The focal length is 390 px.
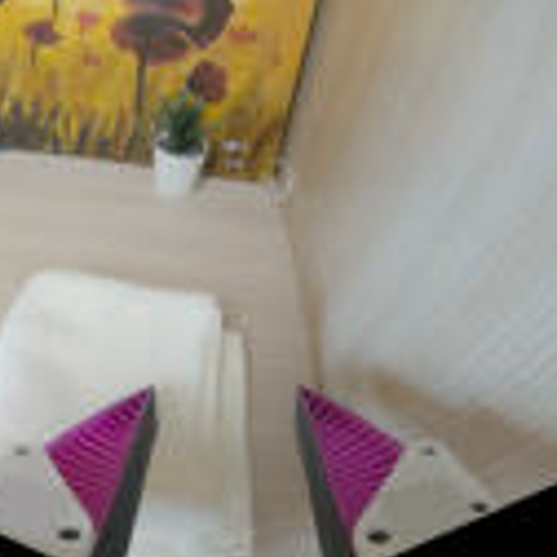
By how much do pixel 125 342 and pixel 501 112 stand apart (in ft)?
0.79

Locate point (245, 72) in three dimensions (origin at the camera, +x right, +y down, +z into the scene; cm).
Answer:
(-3.0, -21.7, 36.9)

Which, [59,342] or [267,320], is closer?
[59,342]

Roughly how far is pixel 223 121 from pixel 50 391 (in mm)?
330

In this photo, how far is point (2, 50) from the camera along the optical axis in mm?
286

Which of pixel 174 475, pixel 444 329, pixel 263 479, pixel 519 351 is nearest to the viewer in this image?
pixel 519 351

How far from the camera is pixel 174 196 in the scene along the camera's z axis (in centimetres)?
39.8

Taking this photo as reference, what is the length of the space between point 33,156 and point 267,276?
30.8 cm

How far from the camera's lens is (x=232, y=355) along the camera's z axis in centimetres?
27.5

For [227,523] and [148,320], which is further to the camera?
[148,320]

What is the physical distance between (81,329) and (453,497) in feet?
0.70

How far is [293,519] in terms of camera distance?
22.1cm

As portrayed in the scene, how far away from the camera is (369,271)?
253 mm

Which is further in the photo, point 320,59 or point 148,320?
point 320,59

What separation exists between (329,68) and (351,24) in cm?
5.5

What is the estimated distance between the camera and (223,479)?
21.4 cm

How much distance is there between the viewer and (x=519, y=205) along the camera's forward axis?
0.14 meters

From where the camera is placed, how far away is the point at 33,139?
36.2 centimetres

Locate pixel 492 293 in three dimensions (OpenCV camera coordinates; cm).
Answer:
(9.4, 0.9, 14.9)

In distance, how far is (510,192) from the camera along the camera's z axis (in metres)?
0.14

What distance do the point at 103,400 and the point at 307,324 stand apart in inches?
7.57

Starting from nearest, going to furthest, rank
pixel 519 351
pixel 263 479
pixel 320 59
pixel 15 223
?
pixel 519 351 < pixel 263 479 < pixel 15 223 < pixel 320 59

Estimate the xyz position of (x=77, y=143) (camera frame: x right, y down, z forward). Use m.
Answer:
(-0.226, -0.152, 0.378)
